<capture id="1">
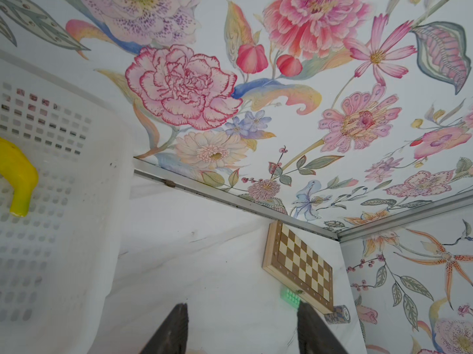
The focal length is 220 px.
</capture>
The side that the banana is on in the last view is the left.
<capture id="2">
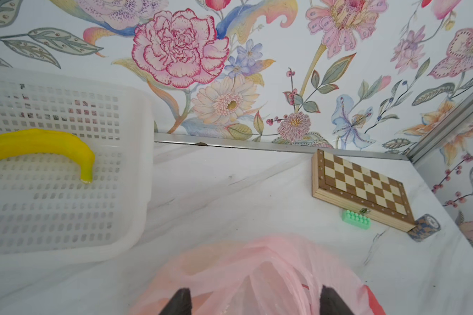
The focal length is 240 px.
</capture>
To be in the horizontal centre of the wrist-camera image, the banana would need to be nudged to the right.
